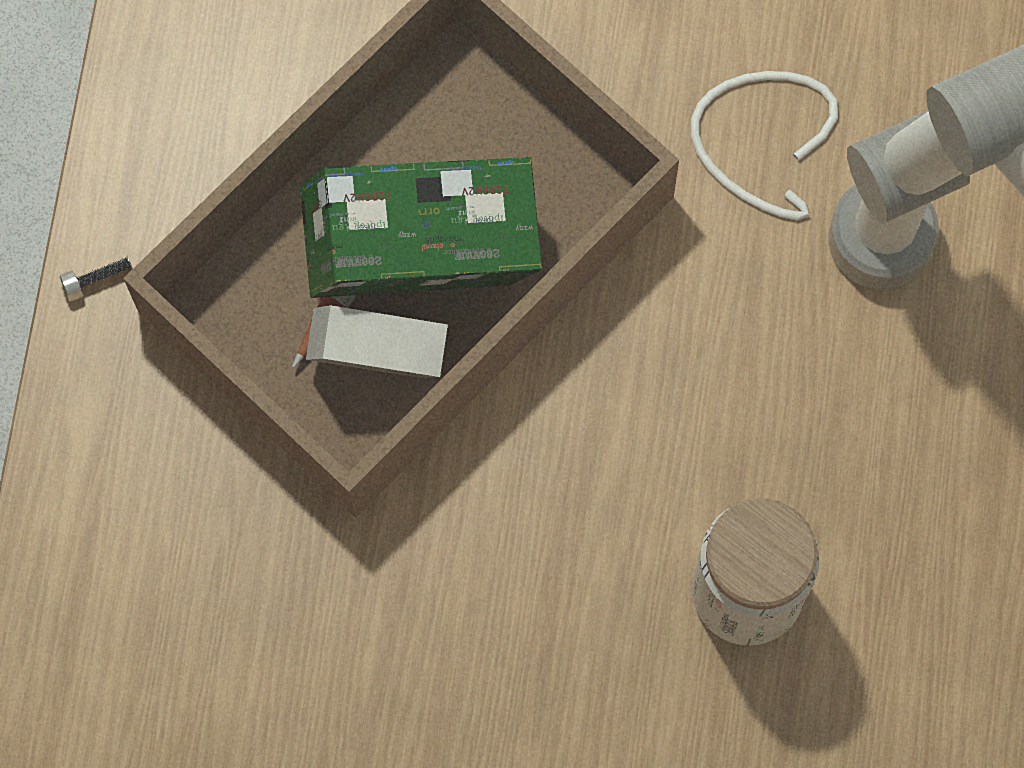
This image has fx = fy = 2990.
Is the gap between the camera and the bolt located at (92,277) smaller than 2.5 metres? Write 1 for yes and 0 for no.
Answer:
1
From this vantage point, how far off is the block located at (376,341)?
Answer:
Somewhere near 1.88 metres.
How far off is the spot at pixel (637,397) from whoever took this picture?
Answer:
It's roughly 1.94 metres from the lens.
Can you tell how far the spot at pixel (962,57) is from the camera?
Answer:
It's about 2.00 metres away.
Where along the depth axis is the jar located at (755,571), counting from the camera?
Answer:
Looks like 1.78 metres.
